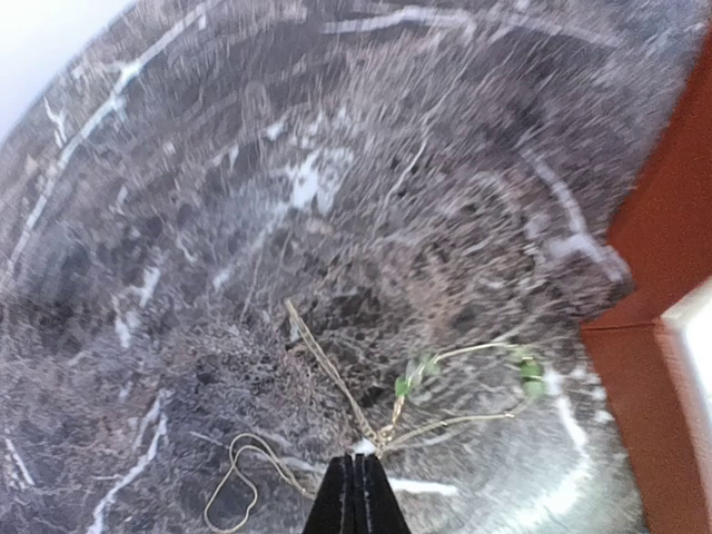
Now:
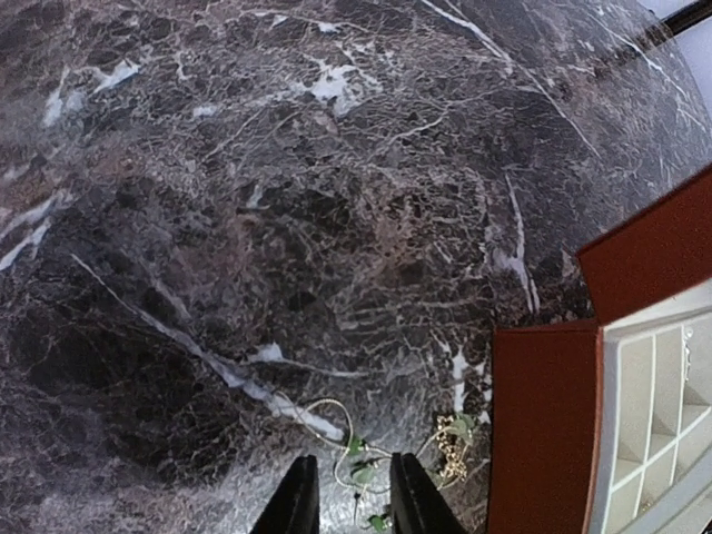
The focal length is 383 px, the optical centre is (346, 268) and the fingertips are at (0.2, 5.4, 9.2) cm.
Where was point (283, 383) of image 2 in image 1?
[385, 467]
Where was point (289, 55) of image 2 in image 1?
[258, 182]
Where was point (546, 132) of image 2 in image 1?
[547, 66]
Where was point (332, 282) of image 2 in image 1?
[390, 368]
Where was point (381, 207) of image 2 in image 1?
[405, 275]
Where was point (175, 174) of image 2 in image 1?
[227, 341]
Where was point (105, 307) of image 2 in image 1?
[229, 460]
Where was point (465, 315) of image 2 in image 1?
[540, 330]
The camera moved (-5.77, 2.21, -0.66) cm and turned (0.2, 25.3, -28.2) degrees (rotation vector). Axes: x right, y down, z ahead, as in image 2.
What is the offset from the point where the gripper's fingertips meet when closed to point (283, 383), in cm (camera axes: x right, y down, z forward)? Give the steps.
In image 1: (385, 467)
Lens distortion: significant, but it mostly cancels in the depth
With the camera's turn undone = (385, 467) rotated by (-0.2, -25.3, 28.2) degrees = (102, 442)
Parallax in x = 102 - 283 = -181 px
Pixels from centre = 102 - 346 = -244 px
Depth = (focal length * move right - pixels from centre * move ahead) / parallax = (383 * (-5.77) - (-244) * (-0.66)) / (-181) = (-2209.91 - 161.04) / (-181) = -2370.95 / (-181) = 13.1 cm
Right of the camera: about -2.3 cm
Down from the camera: about 4.1 cm
Offset = (right, down, depth) - fingertips = (-2.3, 4.1, 13.1) - (0.2, 5.4, 9.2) = (-2.5, -1.3, 3.9) cm
Between the fingers? no
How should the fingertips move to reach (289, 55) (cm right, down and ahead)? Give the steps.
In image 1: (258, 182)
Lens distortion: significant, but it mostly cancels in the depth
With the camera's turn undone = (258, 182) rotated by (-0.2, -25.3, 28.2) degrees = (122, 82)
Parallax in x = 122 - 289 = -167 px
Pixels from centre = 122 - 346 = -224 px
Depth = (focal length * move right - pixels from centre * move ahead) / parallax = (383 * (-5.77) - (-224) * (-0.66)) / (-167) = (-2209.91 - 147.84) / (-167) = -2357.75 / (-167) = 14.1 cm
Right of the camera: about -2.4 cm
Down from the camera: about -8.9 cm
Offset = (right, down, depth) - fingertips = (-2.4, -8.9, 14.1) - (0.2, 5.4, 9.2) = (-2.6, -14.3, 4.9) cm
Between the fingers? no
